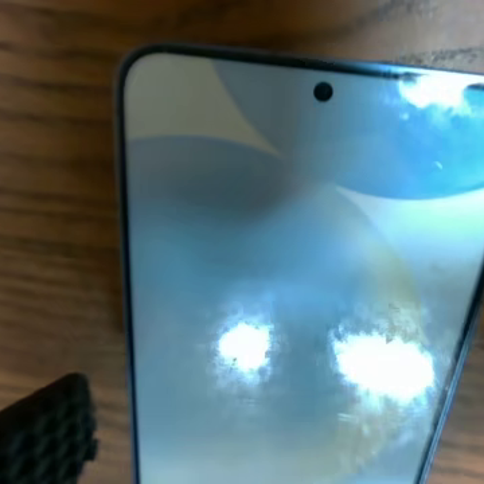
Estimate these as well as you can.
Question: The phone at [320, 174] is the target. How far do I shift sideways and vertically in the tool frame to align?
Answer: The gripper should go 0.006 m right and 0.046 m up.

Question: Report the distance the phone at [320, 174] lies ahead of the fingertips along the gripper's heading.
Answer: 0.014 m or so.

